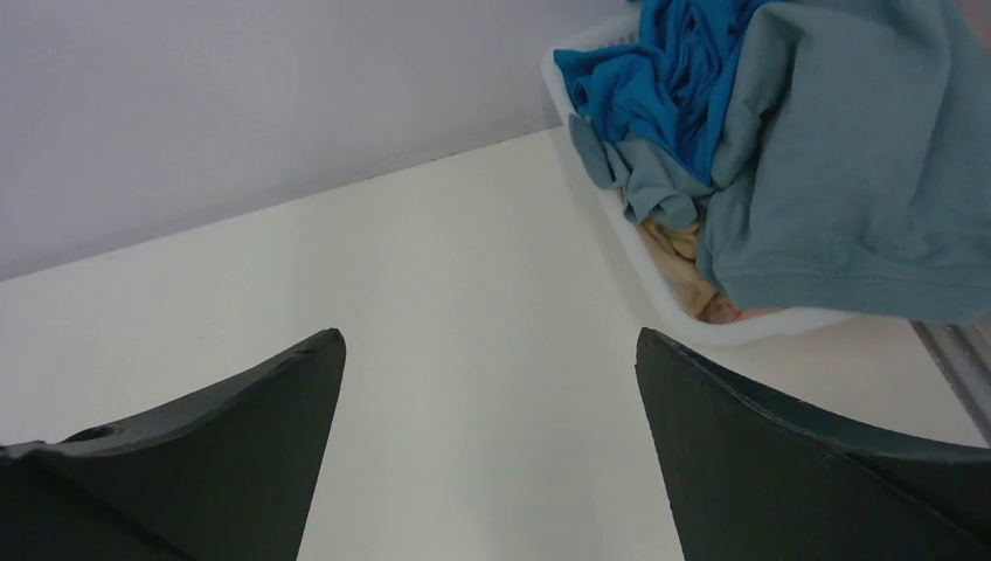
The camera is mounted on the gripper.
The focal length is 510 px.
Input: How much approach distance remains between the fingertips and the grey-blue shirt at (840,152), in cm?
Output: 16.7 cm
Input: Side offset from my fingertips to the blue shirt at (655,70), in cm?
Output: 12.7 cm to the right
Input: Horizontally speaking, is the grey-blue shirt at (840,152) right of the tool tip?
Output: yep
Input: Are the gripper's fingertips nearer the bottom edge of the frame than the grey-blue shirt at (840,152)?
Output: yep
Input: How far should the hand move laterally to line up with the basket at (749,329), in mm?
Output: 156 mm to the right
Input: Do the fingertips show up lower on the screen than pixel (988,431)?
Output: nope
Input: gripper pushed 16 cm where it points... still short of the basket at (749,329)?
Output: nope
